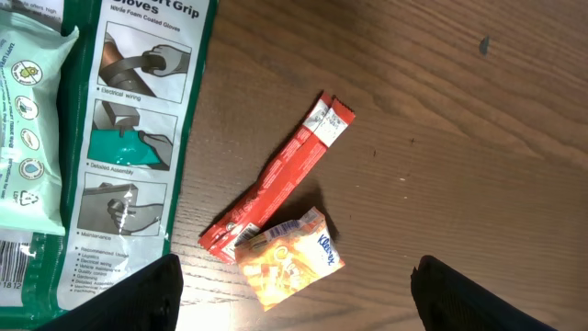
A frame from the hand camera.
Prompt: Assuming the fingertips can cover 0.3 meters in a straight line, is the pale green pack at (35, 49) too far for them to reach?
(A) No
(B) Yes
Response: (A)

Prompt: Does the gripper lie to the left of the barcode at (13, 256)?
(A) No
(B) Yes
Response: (A)

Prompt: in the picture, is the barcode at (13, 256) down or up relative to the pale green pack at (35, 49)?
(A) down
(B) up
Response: (A)

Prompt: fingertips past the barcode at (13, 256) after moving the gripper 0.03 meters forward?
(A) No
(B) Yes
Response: (A)

